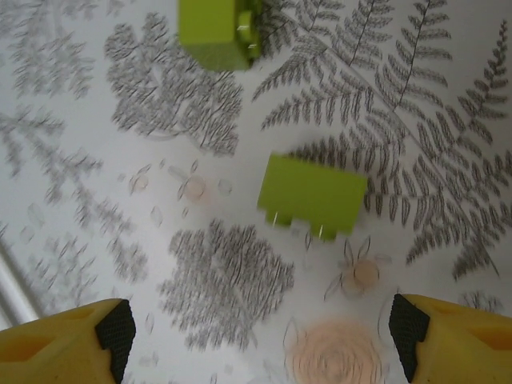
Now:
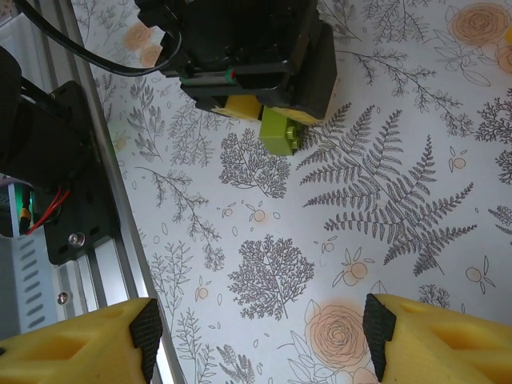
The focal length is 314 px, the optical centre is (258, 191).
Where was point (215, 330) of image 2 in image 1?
[151, 365]
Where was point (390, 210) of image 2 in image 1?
[420, 173]
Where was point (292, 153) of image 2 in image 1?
[246, 66]
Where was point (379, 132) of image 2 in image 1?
[409, 17]
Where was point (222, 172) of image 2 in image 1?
[118, 107]
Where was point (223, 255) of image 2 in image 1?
[145, 255]
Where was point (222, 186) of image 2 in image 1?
[122, 134]
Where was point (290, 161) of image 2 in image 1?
[242, 81]
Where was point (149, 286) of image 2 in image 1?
[34, 306]
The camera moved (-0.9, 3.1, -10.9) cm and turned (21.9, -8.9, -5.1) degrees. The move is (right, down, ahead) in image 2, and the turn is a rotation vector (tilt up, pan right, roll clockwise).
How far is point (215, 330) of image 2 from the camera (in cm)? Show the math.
Same point in image 1: (151, 365)
Lens distortion: small
Without the rotation = (151, 365) rotated by (-21.9, 8.9, 5.1) degrees = (150, 545)
Parallax in y = 545 − 330 = 215 px
Pixels from centre = 545 − 191 = 354 px
Depth = (focal length × move down − pixels from centre × move ahead) ÷ parallax = (314 × 3.1 − 354 × (-10.9)) ÷ 215 = (973.4 − (-3858.6)) ÷ 215 = 4832 ÷ 215 = 22.5 cm
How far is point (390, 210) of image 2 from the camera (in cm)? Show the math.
Same point in image 1: (420, 173)
Lens distortion: small
Without the rotation = (420, 173) rotated by (-21.9, 8.9, 5.1) degrees = (497, 322)
Parallax in y = 322 − 210 = 112 px
Pixels from centre = 322 − 191 = 131 px
Depth = (focal length × move down − pixels from centre × move ahead) ÷ parallax = (314 × 3.1 − 131 × (-10.9)) ÷ 112 = (973.4 − (-1427.9)) ÷ 112 = 2401.3 ÷ 112 = 21.4 cm
